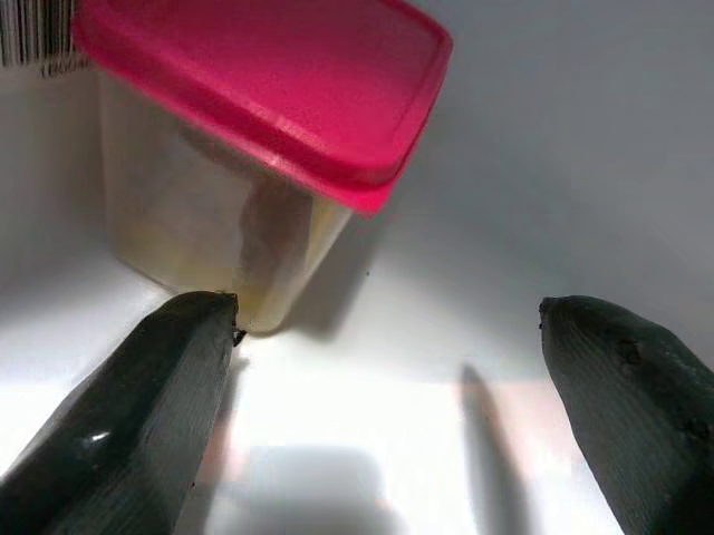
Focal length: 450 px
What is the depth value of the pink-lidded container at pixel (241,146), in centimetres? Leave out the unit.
8.1
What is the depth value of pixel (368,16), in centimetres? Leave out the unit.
11.4
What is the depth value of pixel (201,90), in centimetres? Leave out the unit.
7.7
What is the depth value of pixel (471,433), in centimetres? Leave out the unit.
13.3
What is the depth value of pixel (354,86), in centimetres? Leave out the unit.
9.3
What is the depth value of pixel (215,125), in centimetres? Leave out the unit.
8.0
